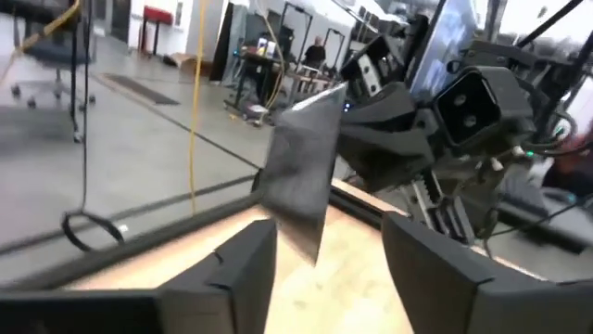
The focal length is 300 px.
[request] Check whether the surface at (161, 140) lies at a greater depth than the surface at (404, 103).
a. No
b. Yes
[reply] b
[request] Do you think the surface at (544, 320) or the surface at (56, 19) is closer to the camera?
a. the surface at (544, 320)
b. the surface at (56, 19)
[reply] a
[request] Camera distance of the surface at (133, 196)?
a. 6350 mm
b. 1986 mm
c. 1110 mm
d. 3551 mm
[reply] b
